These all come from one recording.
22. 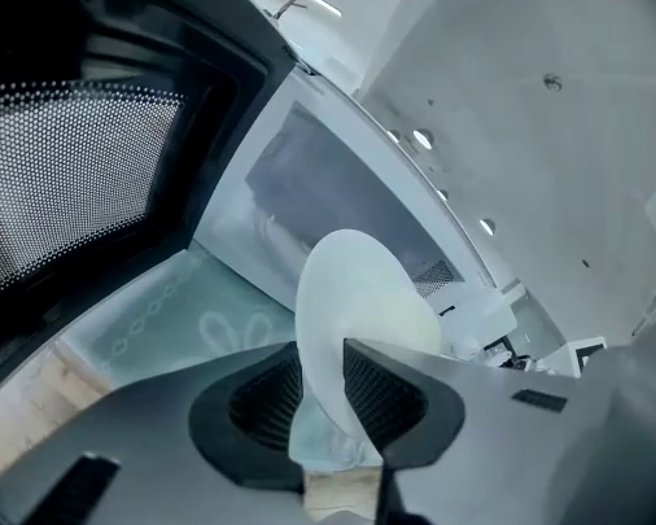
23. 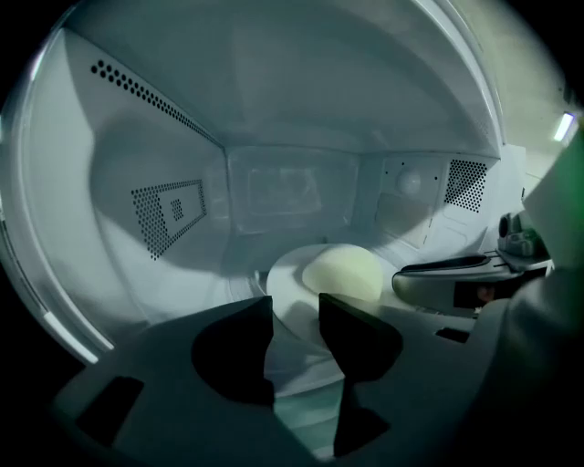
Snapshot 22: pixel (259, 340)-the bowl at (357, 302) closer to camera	bowl at (357, 302)
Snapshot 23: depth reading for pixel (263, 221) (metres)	0.276
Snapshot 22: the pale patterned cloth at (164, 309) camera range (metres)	0.167
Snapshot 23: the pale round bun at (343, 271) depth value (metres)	0.109
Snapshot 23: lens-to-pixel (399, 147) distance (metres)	0.178
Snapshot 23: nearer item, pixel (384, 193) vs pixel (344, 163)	pixel (384, 193)
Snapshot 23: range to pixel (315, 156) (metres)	0.253
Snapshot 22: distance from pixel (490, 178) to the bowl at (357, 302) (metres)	4.893
